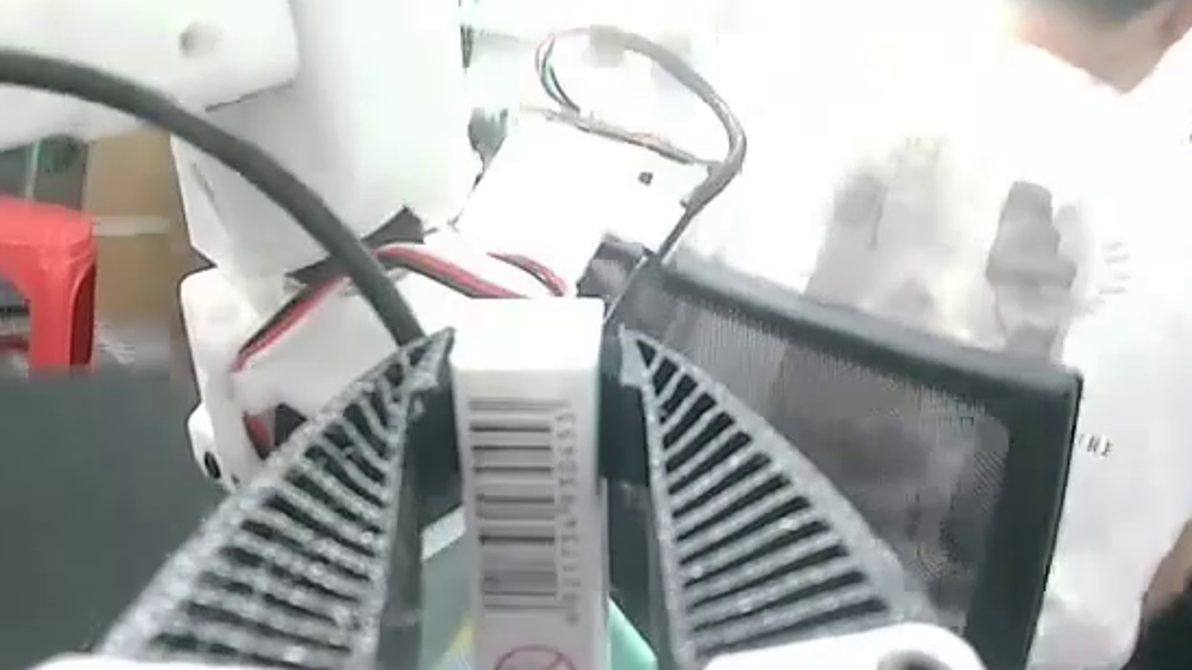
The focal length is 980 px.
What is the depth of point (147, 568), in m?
0.458
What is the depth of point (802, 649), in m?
0.079
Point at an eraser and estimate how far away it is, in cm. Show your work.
Pixel: (527, 548)
Edge pixels: (465, 535), (605, 531)
Span in pixels = √((605 − 465)² + (535 − 531)²) = 140 px
Real span ≈ 1.9 cm
Distance = focal length × real span / span in pixels = 980 × 1.9 / 140 = 13.3 cm
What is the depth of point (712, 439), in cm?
11.4
